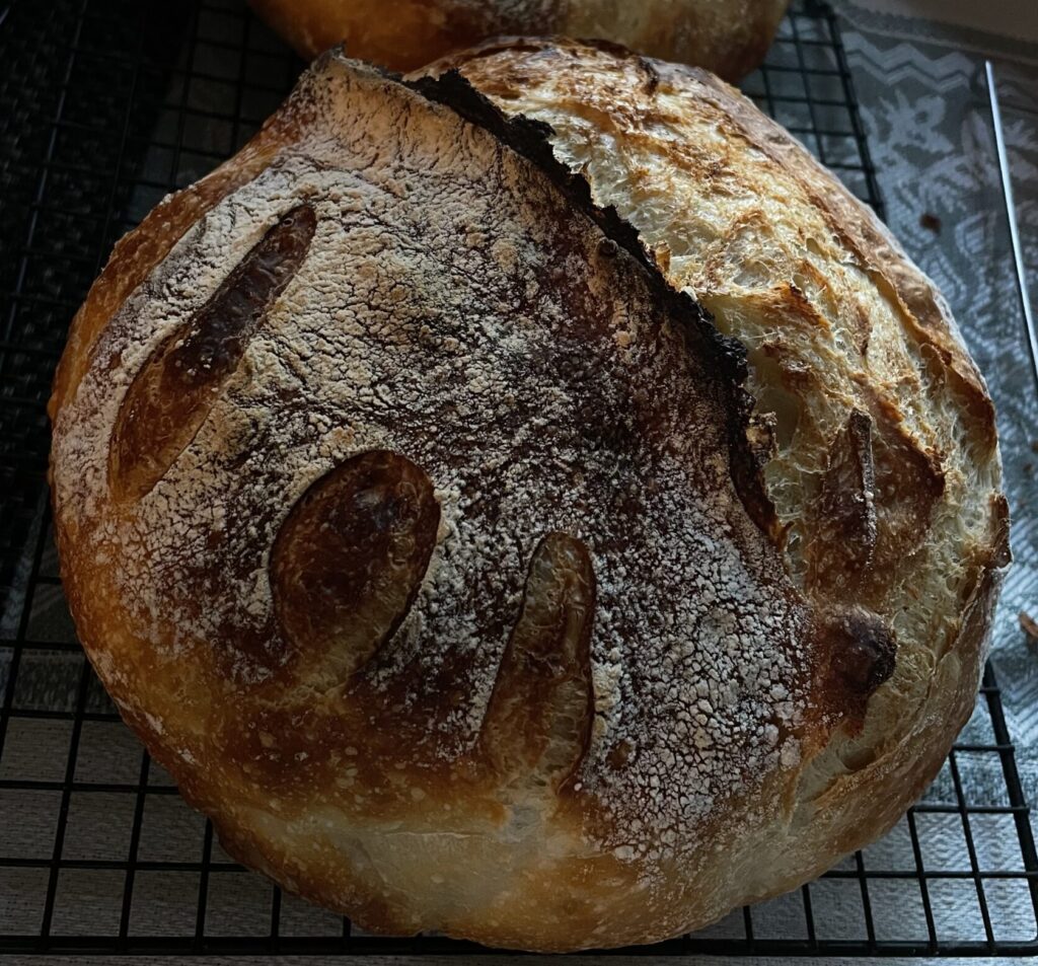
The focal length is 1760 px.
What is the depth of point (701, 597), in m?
0.412
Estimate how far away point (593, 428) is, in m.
0.420
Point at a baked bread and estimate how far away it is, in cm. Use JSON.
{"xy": [530, 498], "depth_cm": 41.2}
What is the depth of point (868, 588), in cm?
42.3
